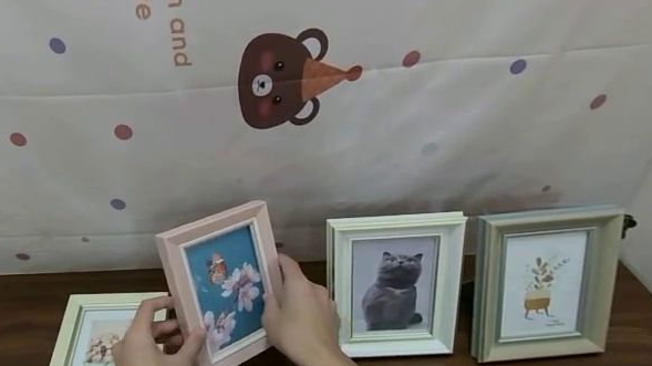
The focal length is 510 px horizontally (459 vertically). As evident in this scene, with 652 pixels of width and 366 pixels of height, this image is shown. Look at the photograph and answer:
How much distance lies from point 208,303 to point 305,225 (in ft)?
0.69

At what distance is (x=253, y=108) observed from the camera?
53.7 centimetres

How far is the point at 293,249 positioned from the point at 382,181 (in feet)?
0.57

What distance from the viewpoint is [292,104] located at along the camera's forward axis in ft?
1.80

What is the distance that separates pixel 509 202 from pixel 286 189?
1.008ft

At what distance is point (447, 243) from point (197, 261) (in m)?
0.28

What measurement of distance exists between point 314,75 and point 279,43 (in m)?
0.06

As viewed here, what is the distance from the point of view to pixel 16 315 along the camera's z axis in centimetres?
65.6

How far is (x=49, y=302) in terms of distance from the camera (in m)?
0.69

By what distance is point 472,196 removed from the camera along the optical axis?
0.73m

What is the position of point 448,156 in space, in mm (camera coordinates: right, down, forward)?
(140, -34, 666)

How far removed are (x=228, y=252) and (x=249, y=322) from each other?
0.324ft

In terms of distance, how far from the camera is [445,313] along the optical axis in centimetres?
66.0

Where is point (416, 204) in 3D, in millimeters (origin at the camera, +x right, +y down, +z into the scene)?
(114, 32, 718)

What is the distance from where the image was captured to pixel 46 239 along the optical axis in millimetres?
650

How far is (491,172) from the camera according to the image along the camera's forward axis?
27.94 inches

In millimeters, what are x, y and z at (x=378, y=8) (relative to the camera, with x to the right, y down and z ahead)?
(45, -178, 499)

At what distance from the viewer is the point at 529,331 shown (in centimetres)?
68.2
